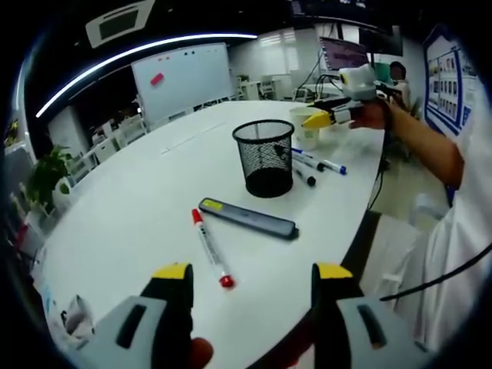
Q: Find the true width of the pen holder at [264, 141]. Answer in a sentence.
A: The pen holder at [264, 141] measures 7.1 cm across.
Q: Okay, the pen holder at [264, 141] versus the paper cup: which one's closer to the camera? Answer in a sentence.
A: Checking the pen holder at [264, 141] against the paper cup, the one with less depth is the pen holder.
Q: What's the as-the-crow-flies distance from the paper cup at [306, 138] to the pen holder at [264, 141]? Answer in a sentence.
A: Between the paper cup at [306, 138] and the pen holder at [264, 141], the distance is 18.1 cm.
